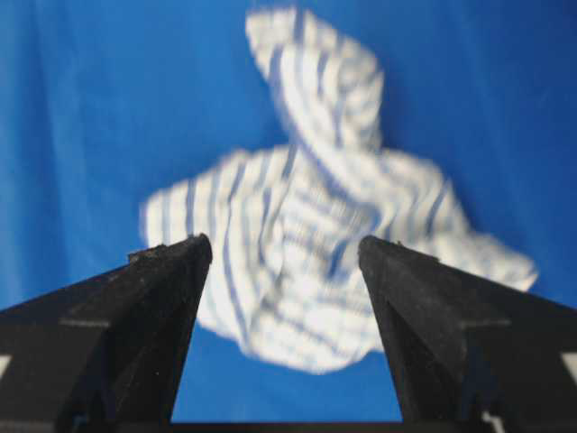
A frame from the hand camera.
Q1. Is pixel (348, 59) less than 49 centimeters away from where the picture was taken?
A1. yes

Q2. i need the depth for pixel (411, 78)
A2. 38.7 centimeters.

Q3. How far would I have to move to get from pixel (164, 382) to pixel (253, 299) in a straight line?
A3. Roughly 21.8 centimeters.

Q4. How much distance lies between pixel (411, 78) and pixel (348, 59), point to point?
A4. Roughly 4.6 centimeters.

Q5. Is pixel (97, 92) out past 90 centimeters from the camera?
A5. no

